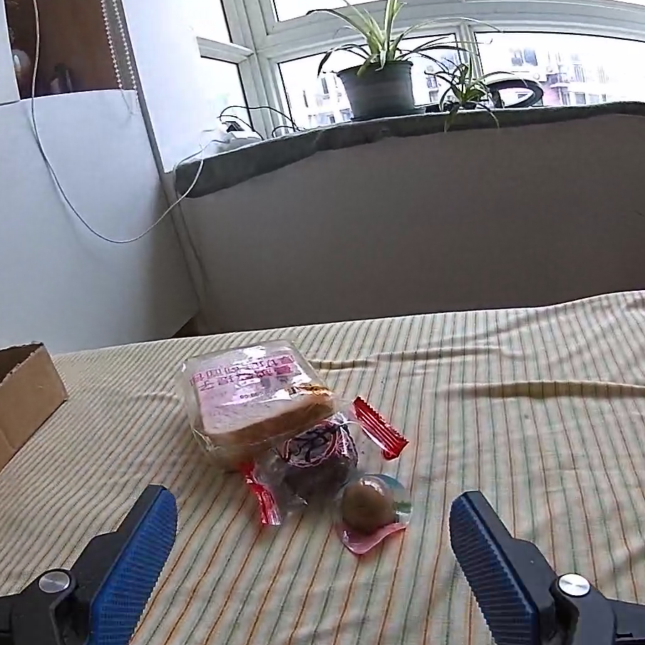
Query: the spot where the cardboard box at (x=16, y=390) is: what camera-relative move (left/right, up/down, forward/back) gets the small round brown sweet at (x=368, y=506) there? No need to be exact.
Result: 294 mm left, 50 mm up and 135 mm forward.
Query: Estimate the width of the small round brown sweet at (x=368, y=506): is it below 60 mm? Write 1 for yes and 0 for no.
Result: 1
